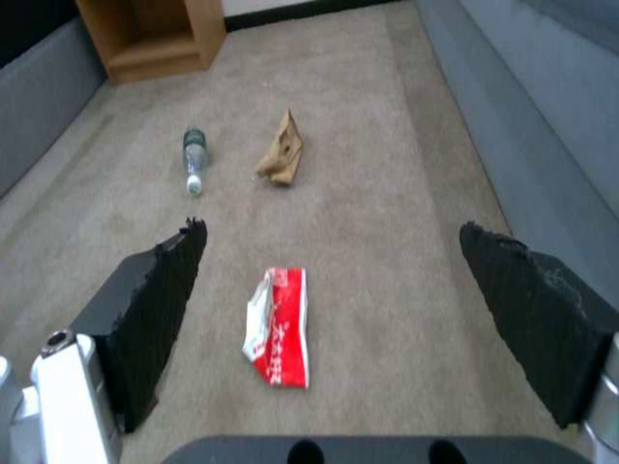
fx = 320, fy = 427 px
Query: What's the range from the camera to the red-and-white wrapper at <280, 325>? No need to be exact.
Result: 19 inches
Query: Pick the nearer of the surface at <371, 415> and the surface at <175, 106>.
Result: the surface at <371, 415>
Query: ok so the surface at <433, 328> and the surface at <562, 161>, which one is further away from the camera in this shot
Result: the surface at <433, 328>
